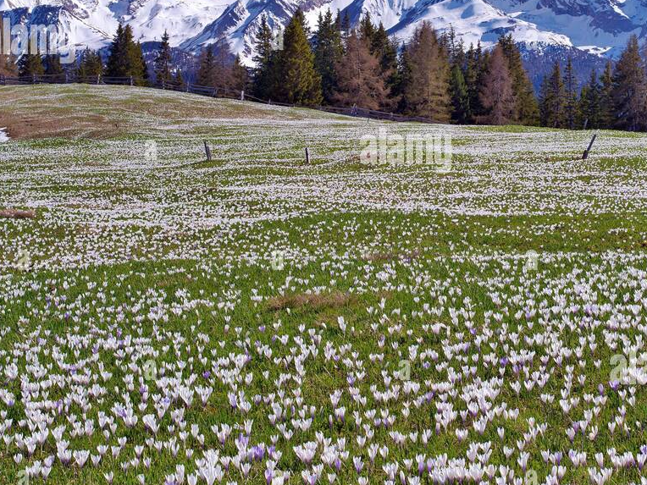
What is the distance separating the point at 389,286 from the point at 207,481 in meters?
8.25

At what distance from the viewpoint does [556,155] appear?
48.7 m

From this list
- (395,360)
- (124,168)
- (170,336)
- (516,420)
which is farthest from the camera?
(124,168)

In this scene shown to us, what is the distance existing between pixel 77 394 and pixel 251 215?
1938cm

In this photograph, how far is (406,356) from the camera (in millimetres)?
9947

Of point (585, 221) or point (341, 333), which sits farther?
point (585, 221)

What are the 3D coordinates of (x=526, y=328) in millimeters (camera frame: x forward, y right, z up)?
(10562, 2970, -1270)

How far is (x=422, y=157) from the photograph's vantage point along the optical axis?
5269 cm

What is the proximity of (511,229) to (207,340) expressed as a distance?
41.8ft

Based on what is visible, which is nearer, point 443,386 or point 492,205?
point 443,386

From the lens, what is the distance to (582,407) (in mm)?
7593

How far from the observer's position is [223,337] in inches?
465

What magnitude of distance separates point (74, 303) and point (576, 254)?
10.9m

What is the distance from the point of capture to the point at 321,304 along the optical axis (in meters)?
13.3

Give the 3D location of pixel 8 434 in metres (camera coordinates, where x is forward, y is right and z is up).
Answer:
(8.32, -3.30, -2.01)

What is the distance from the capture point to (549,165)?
43.3m

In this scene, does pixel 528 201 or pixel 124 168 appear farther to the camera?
pixel 124 168

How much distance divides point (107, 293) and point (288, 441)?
966 cm

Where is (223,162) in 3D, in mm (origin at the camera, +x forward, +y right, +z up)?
(51746, -6917, 5585)

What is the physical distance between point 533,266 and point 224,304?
259 inches

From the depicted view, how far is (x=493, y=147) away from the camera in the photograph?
191 ft

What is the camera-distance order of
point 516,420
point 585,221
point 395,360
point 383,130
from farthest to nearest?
point 383,130, point 585,221, point 395,360, point 516,420

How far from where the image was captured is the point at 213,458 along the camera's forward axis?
22.0 ft
